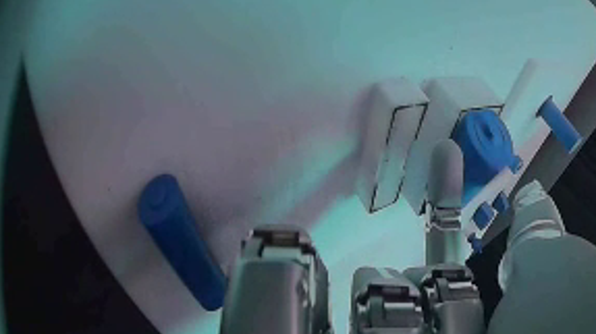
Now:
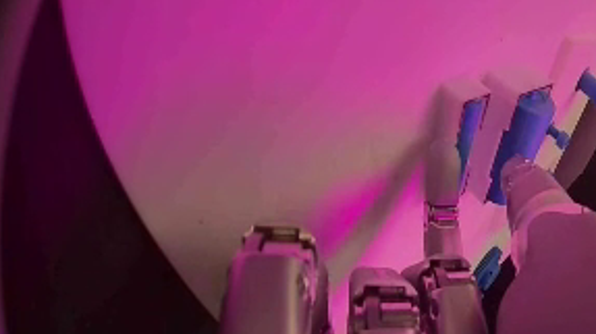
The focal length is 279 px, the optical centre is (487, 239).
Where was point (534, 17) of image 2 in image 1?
[493, 33]
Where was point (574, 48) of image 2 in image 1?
[536, 74]
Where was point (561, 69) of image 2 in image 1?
[520, 93]
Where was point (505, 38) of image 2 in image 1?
[456, 48]
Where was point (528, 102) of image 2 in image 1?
[473, 119]
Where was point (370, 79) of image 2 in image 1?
[294, 68]
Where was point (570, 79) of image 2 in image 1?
[529, 105]
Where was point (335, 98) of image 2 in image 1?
[253, 82]
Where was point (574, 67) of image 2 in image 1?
[535, 93]
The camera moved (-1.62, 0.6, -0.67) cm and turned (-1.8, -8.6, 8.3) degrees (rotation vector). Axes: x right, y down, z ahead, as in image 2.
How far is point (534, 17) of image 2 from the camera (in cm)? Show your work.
In image 1: (493, 33)
Lens distortion: too large to triangulate
Estimated depth ≈ 13.4 cm
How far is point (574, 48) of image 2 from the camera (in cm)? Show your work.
In image 1: (536, 74)
Lens distortion: too large to triangulate
Estimated depth ≈ 18.6 cm
